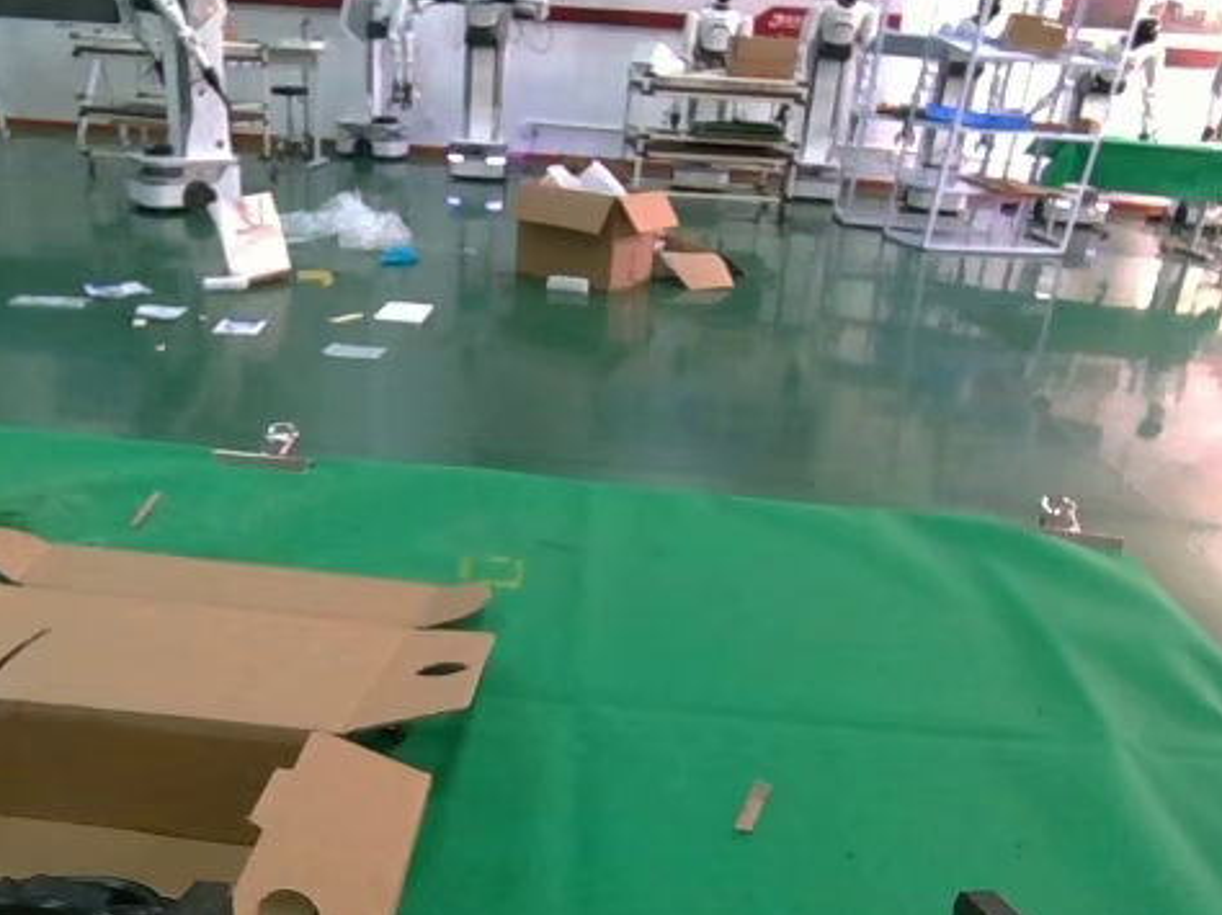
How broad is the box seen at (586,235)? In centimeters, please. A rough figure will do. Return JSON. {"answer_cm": 35}
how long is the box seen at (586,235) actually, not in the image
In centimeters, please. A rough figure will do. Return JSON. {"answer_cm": 56}
